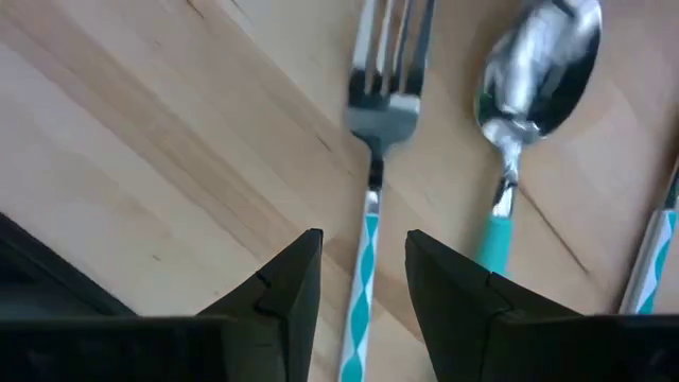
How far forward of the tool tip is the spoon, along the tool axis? 3.1 centimeters.
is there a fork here Yes.
